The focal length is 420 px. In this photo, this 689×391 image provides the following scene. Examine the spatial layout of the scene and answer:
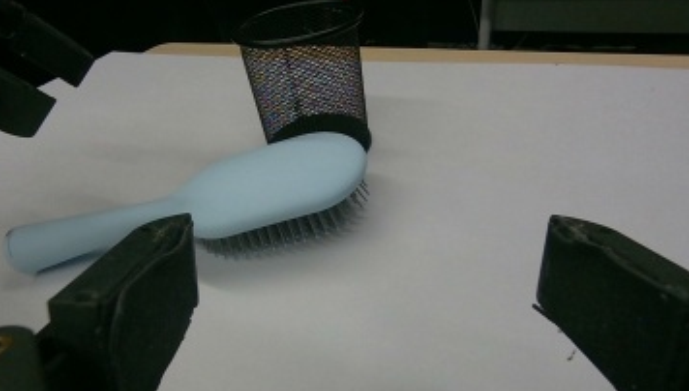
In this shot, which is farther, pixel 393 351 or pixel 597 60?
pixel 597 60

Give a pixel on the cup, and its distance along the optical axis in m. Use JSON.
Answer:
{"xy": [308, 68], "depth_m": 0.263}

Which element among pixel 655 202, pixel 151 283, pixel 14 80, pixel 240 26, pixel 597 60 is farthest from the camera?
pixel 597 60

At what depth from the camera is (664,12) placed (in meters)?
1.354

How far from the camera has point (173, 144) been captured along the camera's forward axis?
1.227ft

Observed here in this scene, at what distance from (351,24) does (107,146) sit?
26.3cm

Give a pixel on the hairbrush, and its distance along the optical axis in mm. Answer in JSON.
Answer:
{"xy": [250, 196], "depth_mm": 230}

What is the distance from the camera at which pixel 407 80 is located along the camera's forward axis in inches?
16.42

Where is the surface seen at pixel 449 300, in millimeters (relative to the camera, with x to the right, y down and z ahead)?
(52, 53, 210)

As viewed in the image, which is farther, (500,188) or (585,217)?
(500,188)

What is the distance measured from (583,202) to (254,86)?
22.0cm

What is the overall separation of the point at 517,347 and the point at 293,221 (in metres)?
0.143

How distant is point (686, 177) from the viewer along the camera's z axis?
26.0 cm

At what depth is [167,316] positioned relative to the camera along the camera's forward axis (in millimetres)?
77

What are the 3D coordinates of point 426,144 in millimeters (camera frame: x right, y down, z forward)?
(62, -39, 324)

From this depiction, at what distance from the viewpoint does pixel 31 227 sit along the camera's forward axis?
0.248 metres

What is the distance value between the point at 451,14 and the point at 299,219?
1.654 meters

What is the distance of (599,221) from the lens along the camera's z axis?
24.1 centimetres

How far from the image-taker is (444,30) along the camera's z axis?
1728mm
